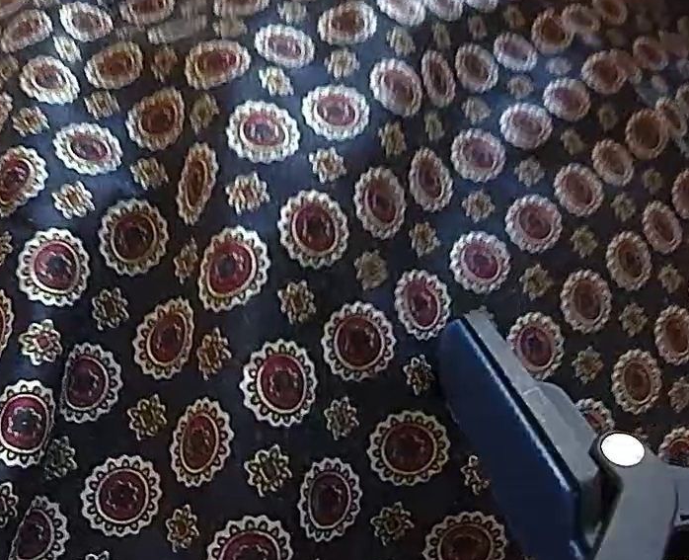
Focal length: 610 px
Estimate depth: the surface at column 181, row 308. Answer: It's 11.5 cm away.
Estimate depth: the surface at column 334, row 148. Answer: It's 13.3 cm away.
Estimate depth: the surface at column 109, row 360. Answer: It's 11.1 cm away.
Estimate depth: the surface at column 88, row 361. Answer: It's 11.0 cm away.
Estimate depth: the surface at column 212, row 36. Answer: It's 14.2 cm away.
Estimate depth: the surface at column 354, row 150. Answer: It's 13.5 cm away.
